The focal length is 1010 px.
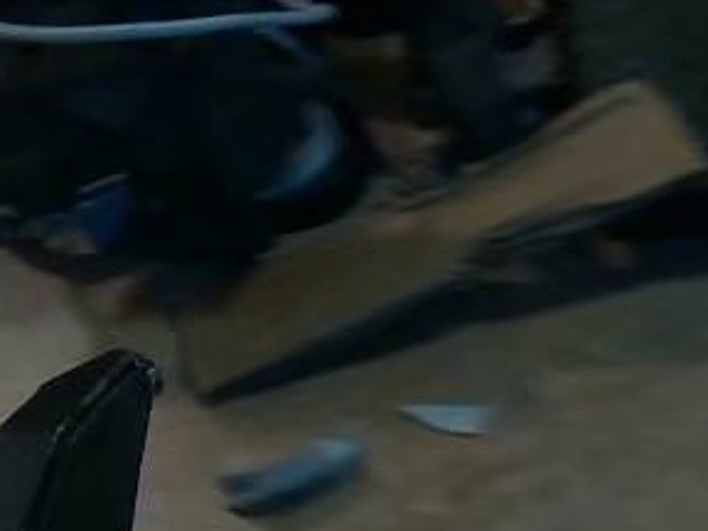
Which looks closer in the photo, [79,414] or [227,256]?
[79,414]

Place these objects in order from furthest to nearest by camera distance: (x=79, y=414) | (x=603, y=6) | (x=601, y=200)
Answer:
1. (x=603, y=6)
2. (x=601, y=200)
3. (x=79, y=414)

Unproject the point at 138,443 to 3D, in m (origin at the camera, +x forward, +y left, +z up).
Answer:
(0.101, 0.021, -0.018)

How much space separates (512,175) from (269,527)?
0.112m

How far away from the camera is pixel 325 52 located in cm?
32.3

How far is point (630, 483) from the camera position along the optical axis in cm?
22.1

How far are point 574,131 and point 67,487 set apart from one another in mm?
209

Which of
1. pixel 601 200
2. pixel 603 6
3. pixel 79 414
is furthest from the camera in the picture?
pixel 603 6

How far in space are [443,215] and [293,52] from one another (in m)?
0.072

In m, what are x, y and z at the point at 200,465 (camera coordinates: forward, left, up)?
(0.238, 0.036, -0.047)

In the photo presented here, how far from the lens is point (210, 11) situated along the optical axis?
27.0 centimetres

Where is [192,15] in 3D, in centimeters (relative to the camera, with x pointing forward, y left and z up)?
(27.1, 4.3, 6.8)

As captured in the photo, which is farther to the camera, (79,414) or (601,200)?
(601,200)

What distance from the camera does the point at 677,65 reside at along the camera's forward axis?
29.3 cm

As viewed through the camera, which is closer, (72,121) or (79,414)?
(79,414)

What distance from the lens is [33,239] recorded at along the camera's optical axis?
1.048ft

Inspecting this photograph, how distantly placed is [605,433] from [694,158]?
71 mm

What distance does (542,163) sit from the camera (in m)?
0.266

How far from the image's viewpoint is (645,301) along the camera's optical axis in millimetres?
262

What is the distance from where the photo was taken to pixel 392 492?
0.226 metres

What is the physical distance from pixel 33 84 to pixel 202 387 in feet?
0.316

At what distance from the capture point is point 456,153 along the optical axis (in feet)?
0.998

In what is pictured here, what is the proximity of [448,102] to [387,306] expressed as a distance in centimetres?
7.1
